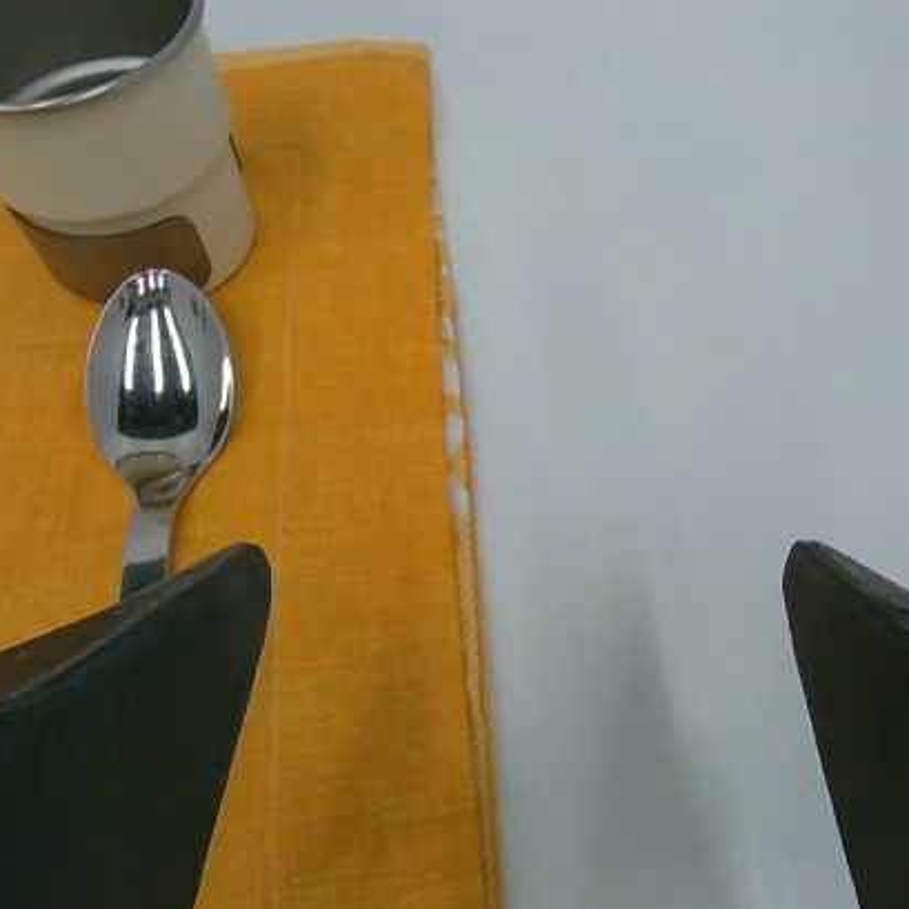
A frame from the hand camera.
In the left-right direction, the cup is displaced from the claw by 14 centimetres to the left.
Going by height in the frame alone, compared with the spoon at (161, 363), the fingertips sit lower.
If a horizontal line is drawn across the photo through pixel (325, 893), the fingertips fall above it.
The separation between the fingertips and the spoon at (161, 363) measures 14 centimetres.
